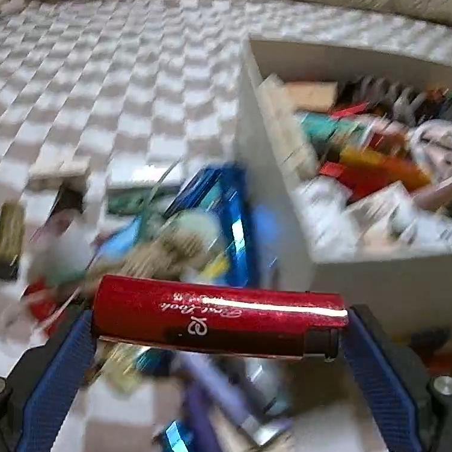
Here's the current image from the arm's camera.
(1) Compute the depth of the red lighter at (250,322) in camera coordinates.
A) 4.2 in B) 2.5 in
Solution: A
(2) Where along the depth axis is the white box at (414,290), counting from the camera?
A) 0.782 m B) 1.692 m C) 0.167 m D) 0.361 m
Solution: C
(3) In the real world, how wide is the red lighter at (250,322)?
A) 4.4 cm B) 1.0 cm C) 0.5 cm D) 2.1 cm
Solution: D
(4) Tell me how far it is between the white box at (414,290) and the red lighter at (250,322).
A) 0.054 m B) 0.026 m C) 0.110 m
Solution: C
